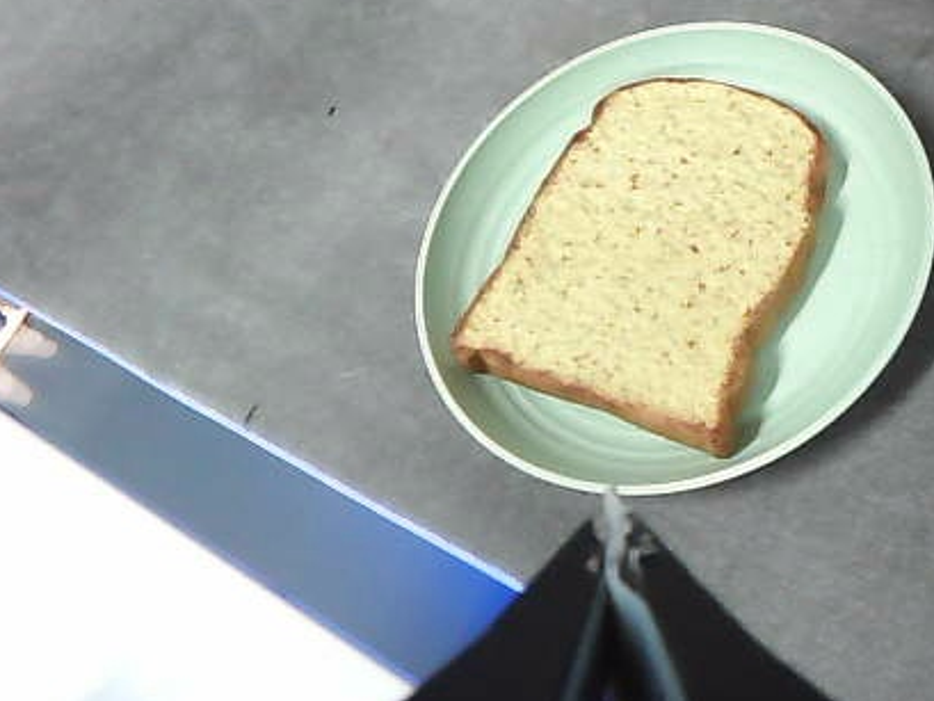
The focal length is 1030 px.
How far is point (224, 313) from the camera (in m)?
0.467
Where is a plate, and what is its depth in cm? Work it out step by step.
Location: (848, 320)
Edge pixels: (486, 448), (864, 70)
Span in pixels = √((864 − 486)² + (448 − 70)²) = 535 px
Actual span ≈ 19.6 cm
Depth = focal length × actual span ÷ span in pixels = 1030 × 19.6 ÷ 535 = 37.7 cm
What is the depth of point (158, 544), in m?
0.427
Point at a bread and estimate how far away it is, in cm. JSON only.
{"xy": [649, 270], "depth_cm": 37.8}
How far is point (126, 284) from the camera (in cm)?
49.5
